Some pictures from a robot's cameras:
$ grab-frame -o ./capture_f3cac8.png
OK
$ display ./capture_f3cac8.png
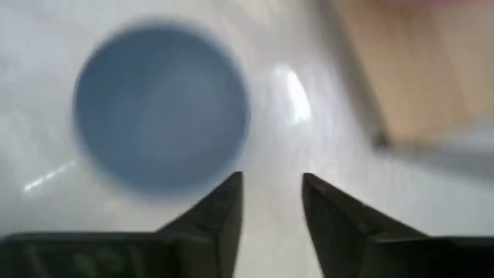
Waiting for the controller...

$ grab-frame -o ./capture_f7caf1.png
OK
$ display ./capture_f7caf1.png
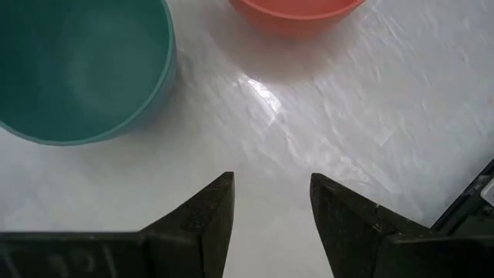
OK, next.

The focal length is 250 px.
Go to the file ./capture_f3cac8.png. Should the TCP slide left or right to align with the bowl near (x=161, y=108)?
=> left
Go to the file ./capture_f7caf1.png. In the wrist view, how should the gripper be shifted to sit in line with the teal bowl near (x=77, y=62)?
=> 185 millimetres to the left; 42 millimetres up
